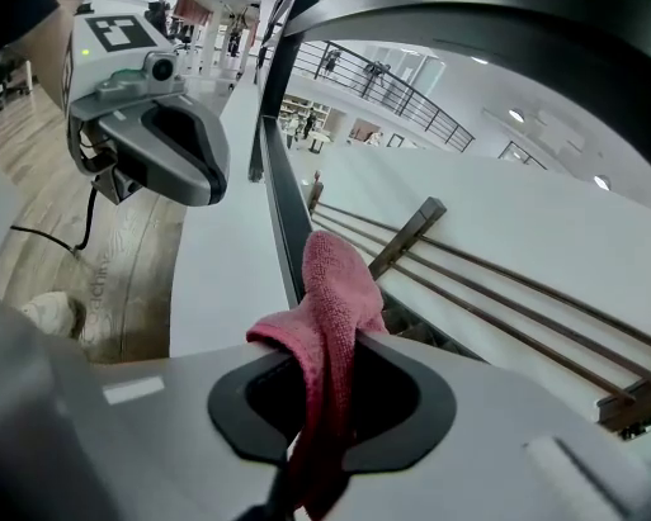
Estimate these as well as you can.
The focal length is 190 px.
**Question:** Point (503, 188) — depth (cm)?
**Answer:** roughly 82.8 cm

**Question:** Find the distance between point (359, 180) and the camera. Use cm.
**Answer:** roughly 223.5 cm

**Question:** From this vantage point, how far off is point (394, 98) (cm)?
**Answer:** roughly 354.1 cm

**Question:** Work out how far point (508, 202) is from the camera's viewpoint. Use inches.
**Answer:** roughly 32.2 in

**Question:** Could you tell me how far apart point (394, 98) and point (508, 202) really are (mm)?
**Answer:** roughly 4592 mm

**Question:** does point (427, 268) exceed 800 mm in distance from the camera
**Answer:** yes

